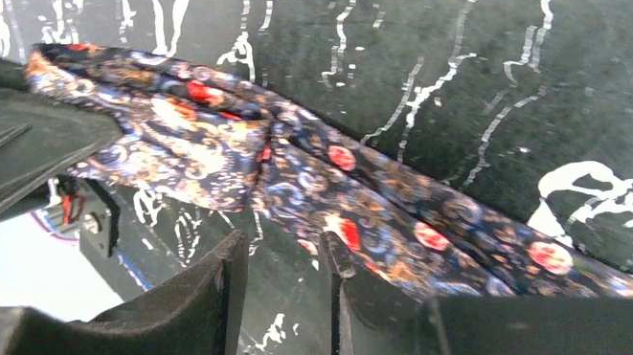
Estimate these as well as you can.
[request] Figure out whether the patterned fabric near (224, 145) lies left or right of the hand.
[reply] left
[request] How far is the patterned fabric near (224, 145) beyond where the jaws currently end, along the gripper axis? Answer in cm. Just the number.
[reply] 4.9
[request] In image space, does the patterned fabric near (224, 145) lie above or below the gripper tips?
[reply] above
